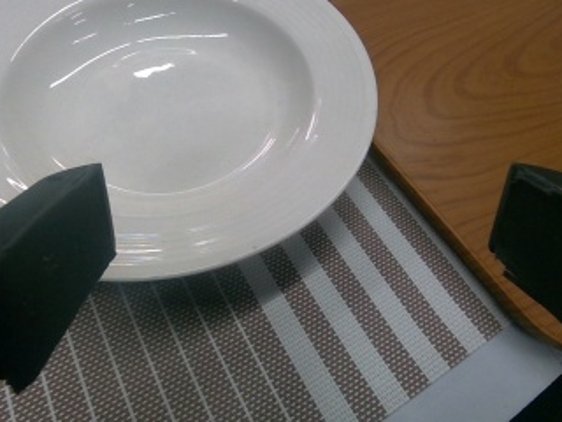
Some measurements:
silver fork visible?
no
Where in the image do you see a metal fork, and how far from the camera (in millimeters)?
I don't see any metal fork in this image.
